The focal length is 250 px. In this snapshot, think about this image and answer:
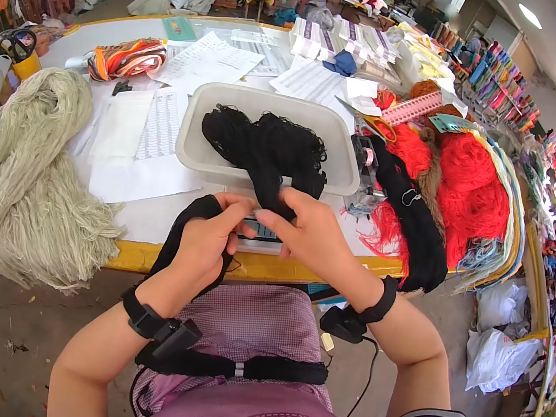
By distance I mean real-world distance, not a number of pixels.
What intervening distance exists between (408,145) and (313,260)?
1.614 feet

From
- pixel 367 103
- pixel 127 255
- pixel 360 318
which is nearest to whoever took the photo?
pixel 360 318

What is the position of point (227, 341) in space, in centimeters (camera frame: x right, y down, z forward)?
(-10.7, 31.1, 51.4)

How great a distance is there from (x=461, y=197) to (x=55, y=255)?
802 millimetres

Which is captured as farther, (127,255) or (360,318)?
(127,255)

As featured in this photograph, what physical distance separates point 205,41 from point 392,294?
2.582 feet

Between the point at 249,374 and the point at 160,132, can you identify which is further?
the point at 160,132

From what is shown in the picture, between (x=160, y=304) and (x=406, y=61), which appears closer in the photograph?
(x=160, y=304)

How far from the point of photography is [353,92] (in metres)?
0.651

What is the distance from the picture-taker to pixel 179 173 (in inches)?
16.06

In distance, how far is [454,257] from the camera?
0.500 metres

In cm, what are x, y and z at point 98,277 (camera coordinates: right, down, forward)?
(-68.0, 27.2, 75.7)

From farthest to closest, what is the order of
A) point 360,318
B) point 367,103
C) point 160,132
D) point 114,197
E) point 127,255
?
point 367,103 > point 160,132 > point 114,197 > point 127,255 > point 360,318

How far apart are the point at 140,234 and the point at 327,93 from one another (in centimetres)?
60.2

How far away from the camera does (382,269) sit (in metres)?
0.453

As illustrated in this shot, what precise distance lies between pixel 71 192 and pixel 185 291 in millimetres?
266

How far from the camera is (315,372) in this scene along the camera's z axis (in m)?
0.446

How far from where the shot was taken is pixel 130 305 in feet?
0.773

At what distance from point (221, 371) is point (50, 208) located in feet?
1.371

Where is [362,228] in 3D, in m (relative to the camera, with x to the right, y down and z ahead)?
(0.167, 0.038, 0.473)

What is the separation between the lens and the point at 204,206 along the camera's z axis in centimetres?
30.4

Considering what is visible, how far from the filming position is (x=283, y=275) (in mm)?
389

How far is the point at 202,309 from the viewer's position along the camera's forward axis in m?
0.522
